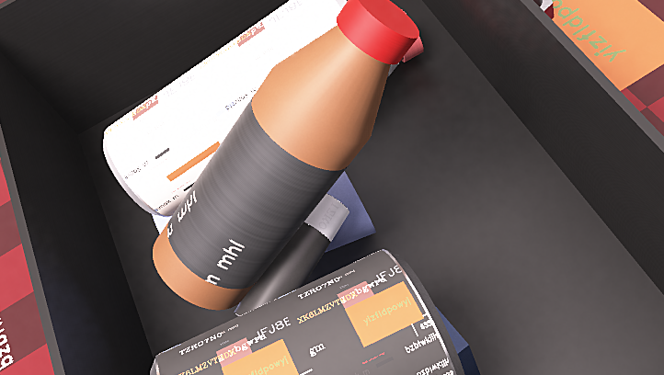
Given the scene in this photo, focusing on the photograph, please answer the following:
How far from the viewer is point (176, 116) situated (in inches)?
14.84

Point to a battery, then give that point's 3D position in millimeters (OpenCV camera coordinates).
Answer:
(297, 255), at (-16, 32, 383)

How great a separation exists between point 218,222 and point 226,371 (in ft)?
0.216

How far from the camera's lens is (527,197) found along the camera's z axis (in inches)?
17.98

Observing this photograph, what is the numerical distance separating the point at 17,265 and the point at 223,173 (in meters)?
0.260

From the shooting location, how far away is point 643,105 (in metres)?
0.470

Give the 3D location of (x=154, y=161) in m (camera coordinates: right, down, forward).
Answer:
(-0.082, -0.012, 0.378)

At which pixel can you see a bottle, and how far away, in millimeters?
(282, 154), 323 millimeters

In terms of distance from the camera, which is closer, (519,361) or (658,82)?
(519,361)

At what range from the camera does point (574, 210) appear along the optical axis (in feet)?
1.460

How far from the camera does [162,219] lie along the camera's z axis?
16.60 inches

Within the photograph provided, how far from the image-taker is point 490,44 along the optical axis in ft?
1.505

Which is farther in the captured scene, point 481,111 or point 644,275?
point 481,111

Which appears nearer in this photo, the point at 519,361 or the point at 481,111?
the point at 519,361

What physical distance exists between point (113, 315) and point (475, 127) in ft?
0.761

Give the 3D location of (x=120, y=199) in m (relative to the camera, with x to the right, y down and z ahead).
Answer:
(-0.137, 0.008, 0.536)

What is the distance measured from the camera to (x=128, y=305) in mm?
477

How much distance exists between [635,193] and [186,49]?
319mm

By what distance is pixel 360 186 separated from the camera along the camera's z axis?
491 mm
